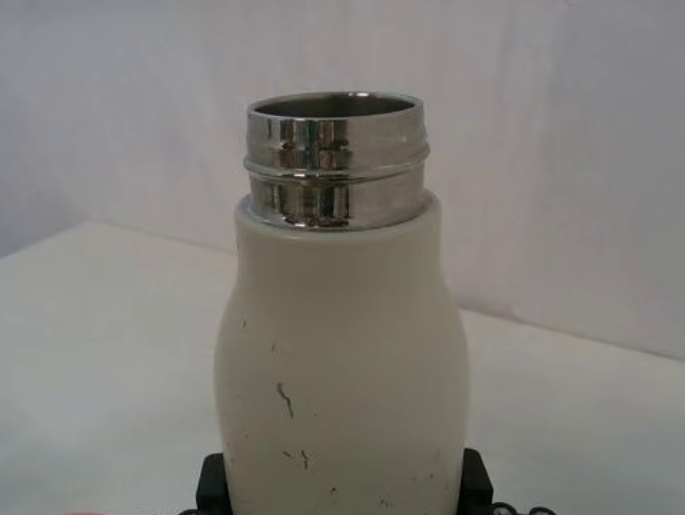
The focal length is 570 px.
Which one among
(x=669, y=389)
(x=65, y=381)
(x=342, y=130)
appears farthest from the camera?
(x=65, y=381)

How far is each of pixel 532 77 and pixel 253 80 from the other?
0.814ft

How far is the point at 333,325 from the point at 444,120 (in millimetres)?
357

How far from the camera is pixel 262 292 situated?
120 millimetres

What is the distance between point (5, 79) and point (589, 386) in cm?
76.4

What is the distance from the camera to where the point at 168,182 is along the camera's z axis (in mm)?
640

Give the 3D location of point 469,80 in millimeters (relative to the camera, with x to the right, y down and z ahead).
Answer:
(93, -129, 422)

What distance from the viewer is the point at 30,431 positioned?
39.4 cm

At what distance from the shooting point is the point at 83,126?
678 mm

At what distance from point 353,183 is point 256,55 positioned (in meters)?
0.438

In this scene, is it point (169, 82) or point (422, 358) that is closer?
point (422, 358)

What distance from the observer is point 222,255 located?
66.0cm

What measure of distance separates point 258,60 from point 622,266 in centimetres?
34.7

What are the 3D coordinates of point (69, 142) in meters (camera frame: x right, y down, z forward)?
(-0.346, -0.146, 0.706)

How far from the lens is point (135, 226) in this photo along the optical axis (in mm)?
710

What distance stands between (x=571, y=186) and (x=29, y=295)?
54.7 cm

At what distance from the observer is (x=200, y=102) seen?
1.856ft

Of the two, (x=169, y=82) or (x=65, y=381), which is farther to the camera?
(x=169, y=82)

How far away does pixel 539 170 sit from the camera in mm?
421

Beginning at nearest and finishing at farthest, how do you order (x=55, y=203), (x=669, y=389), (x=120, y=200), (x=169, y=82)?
(x=669, y=389), (x=169, y=82), (x=120, y=200), (x=55, y=203)

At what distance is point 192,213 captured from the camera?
2.107ft

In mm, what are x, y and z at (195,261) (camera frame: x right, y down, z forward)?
(-172, 4, 653)

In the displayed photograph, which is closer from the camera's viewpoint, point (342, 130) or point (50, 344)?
point (342, 130)
